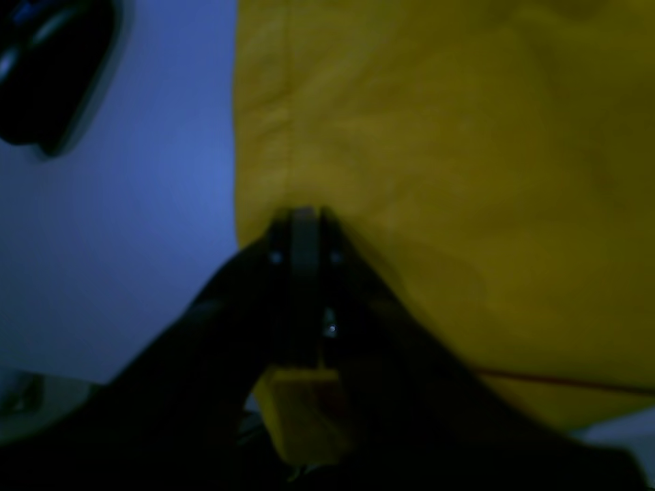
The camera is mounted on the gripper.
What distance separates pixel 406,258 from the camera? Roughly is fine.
Approximately 0.11 m.
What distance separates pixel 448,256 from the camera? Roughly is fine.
Approximately 0.11 m.
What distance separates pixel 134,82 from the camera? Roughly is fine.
Approximately 0.15 m.
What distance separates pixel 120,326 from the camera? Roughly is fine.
Approximately 0.15 m.
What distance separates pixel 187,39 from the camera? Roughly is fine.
Approximately 0.14 m.
